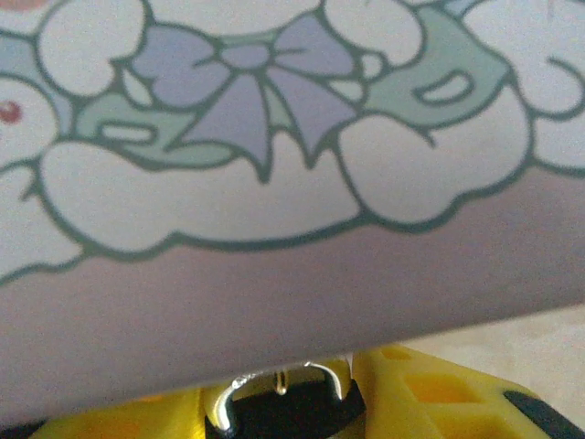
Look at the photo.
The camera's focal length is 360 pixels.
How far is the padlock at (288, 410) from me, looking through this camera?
around 7.9cm
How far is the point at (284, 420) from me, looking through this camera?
around 7.8cm
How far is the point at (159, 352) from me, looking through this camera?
around 4.4cm
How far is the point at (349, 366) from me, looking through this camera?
around 8.4cm
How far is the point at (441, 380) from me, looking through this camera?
around 7.1cm
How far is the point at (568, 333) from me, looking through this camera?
around 10.3cm
